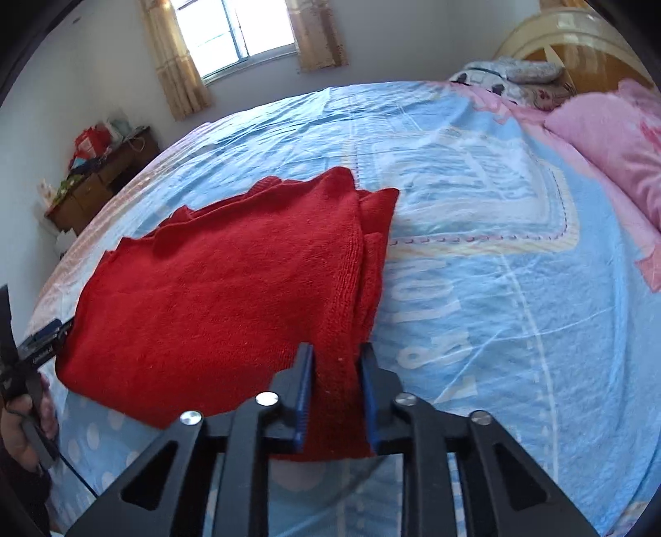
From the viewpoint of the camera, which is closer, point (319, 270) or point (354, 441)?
point (354, 441)

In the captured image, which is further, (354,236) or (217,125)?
(217,125)

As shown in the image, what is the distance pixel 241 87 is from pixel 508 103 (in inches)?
74.83

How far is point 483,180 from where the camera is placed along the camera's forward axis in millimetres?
233

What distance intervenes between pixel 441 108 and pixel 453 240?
0.480 meters

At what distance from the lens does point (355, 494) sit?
0.093 m

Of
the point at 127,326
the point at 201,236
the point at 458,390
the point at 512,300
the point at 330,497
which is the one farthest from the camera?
the point at 201,236

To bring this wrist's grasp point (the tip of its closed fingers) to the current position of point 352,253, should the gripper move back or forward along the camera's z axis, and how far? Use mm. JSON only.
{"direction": "forward", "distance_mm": 26}

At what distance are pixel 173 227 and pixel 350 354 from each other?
0.265 metres

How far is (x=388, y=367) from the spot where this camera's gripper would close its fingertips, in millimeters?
33

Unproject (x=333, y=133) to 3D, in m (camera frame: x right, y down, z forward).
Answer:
(0.002, -0.269, 0.396)

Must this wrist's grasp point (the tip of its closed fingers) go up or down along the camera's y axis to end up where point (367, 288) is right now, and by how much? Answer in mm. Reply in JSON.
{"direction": "up", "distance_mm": 34}

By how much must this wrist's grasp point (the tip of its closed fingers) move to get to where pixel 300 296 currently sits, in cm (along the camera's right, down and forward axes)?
(-1.9, -3.0, 1.7)

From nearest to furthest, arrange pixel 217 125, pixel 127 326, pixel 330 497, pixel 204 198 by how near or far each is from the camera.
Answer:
pixel 330 497
pixel 127 326
pixel 204 198
pixel 217 125

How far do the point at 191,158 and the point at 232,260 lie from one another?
0.583m

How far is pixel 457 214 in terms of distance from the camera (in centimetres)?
20.6

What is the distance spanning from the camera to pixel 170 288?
0.630 ft

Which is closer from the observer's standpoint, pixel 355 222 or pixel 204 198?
pixel 355 222

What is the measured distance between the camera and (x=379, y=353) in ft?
0.470

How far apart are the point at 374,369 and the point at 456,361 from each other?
2.47 inches

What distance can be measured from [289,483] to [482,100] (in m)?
0.891

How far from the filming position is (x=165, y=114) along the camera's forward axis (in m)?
1.523

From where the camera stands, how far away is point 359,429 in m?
0.097

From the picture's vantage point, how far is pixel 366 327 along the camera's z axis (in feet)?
0.429

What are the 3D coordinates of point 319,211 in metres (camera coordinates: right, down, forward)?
(-0.011, -0.062, 0.208)

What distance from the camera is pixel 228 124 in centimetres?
79.6

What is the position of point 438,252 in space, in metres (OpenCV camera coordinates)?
(0.082, -0.025, 0.185)
